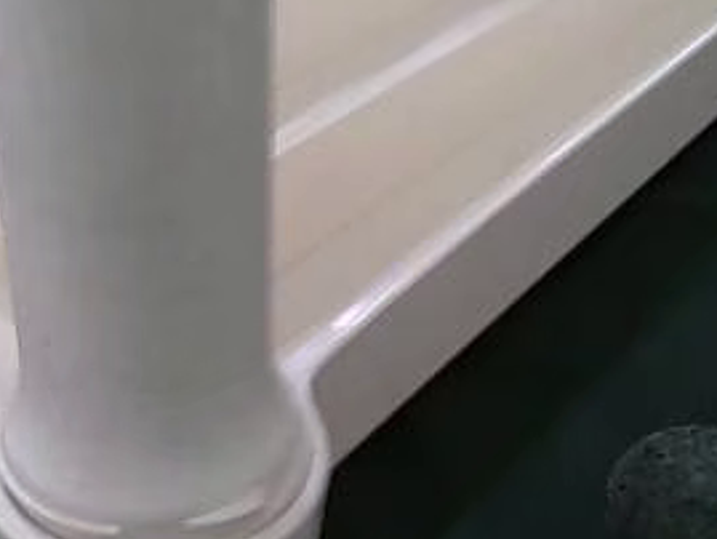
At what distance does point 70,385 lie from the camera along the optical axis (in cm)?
13.2

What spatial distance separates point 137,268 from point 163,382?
0.017 metres

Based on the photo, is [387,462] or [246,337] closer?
[246,337]

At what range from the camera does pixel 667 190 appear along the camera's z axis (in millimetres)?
282

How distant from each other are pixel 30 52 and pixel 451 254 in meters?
0.100

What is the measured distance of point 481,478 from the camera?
19.1cm

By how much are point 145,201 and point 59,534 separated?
4.9 cm

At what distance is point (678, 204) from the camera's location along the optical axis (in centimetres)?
27.7

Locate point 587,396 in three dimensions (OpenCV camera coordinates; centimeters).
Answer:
(4.3, 2.5, 21.3)

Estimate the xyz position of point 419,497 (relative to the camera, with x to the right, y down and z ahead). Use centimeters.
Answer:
(1.0, 3.9, 18.6)

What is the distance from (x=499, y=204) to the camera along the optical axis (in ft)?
0.668

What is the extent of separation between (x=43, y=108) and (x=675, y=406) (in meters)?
0.144

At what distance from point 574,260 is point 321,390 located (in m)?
0.102

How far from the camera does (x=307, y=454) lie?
14.8 centimetres

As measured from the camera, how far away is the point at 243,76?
0.117m

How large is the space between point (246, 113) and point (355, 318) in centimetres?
6.3

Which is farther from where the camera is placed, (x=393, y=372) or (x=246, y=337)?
(x=393, y=372)

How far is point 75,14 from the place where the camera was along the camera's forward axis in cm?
10.5

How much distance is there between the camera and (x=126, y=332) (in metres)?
0.126

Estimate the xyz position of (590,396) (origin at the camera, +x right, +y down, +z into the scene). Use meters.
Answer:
(0.043, 0.025, 0.213)
